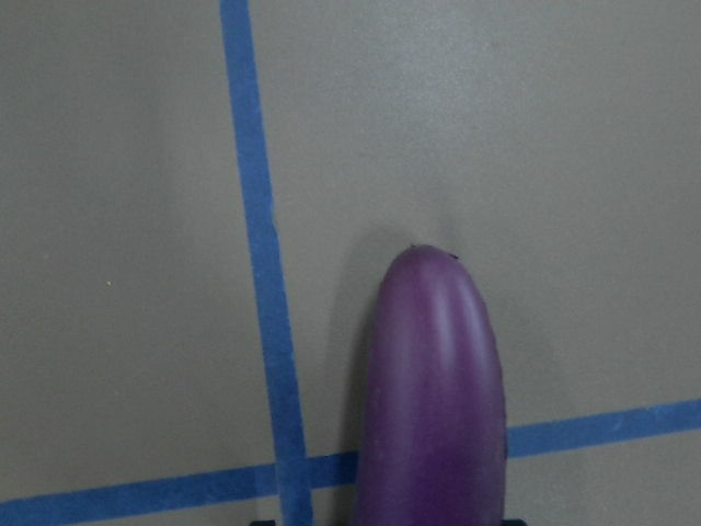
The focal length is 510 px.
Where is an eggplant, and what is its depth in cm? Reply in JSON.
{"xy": [432, 460], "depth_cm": 13.2}
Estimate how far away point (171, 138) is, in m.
0.172
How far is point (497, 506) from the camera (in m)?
0.136
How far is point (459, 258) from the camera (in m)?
0.174
